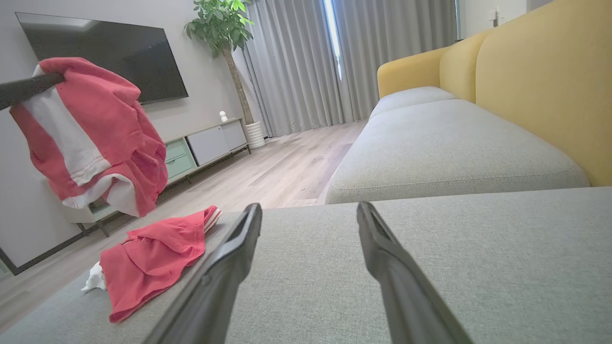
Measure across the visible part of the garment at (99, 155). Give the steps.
Real size: about 20.3 cm
Edge pixels: (55, 58), (125, 212)
Size in pixels = sqrt((125 - 55)^2 + (212 - 58)^2) = 169 px
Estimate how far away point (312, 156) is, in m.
2.282
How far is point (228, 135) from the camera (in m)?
2.807
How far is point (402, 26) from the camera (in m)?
2.901
